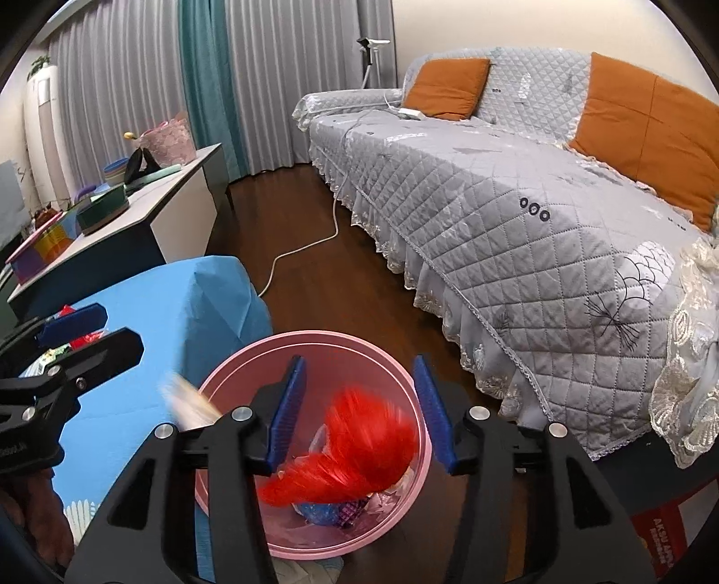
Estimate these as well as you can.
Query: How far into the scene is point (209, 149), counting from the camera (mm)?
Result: Measured from the camera, point (209, 149) is 1006 mm away.
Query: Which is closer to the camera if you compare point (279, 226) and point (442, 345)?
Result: Of point (279, 226) and point (442, 345), nearest the camera position is point (442, 345).
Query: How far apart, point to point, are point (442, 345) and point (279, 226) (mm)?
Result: Measured in 3D, the distance from point (442, 345) to point (279, 226) is 915 mm.
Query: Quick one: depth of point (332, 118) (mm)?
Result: From where the picture was taken, point (332, 118) is about 1243 mm away.
